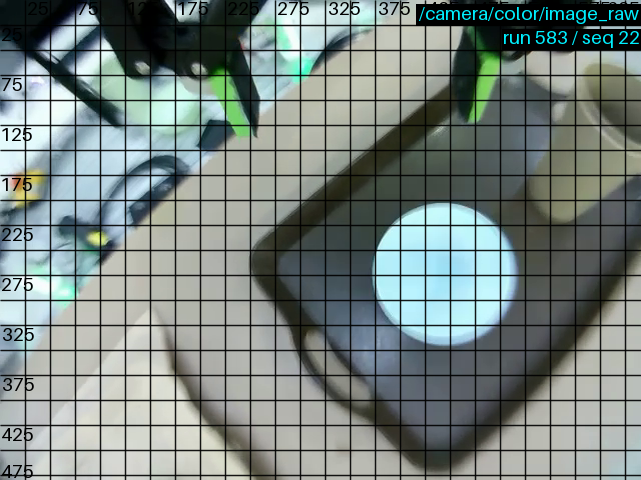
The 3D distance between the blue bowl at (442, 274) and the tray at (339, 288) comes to 108 mm.
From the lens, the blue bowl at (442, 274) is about 282 mm away.
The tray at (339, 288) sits 349 mm from the camera.
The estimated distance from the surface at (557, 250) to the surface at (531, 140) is 129 mm.
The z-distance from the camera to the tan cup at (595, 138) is 191 mm.
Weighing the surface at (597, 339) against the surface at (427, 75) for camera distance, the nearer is the surface at (597, 339).
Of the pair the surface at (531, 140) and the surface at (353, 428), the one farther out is the surface at (531, 140).
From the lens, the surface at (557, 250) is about 315 mm away.
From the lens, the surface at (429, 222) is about 296 mm away.
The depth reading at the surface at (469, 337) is 308 mm.
